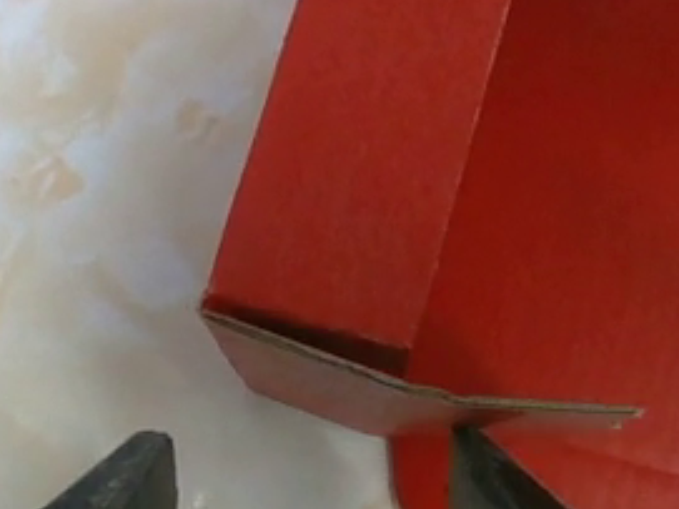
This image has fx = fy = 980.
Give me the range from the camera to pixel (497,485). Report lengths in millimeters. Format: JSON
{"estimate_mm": 116}
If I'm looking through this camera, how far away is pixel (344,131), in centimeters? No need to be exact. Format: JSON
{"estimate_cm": 12}
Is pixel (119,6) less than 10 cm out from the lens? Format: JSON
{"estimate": false}
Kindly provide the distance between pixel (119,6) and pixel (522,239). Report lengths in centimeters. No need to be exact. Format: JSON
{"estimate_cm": 9}
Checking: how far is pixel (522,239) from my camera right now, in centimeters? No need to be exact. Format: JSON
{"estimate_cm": 19}
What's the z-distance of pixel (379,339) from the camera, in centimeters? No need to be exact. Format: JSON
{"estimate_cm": 12}
